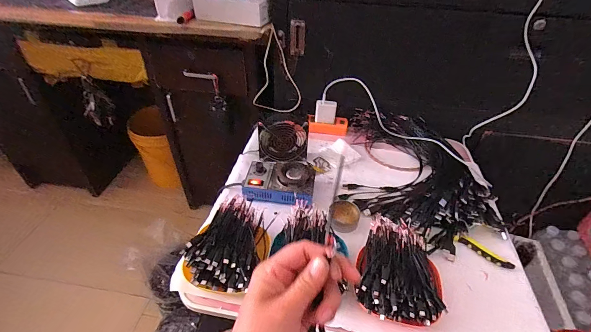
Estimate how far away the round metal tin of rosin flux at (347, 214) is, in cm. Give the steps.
Endpoints: (345, 200), (345, 232)
Real size ≈ 6.7 cm
Size in pixels = 232 − 200 = 32 px
Focal length ≈ 310 px
Depth = focal length × real size / size in pixels = 310 × 6.7 / 32 = 64.9 cm
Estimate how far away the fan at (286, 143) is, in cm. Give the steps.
Endpoints: (258, 140), (307, 140)
Real size ≈ 11.9 cm
Size in pixels = 307 − 258 = 49 px
Depth = focal length × real size / size in pixels = 310 × 11.9 / 49 = 75.3 cm
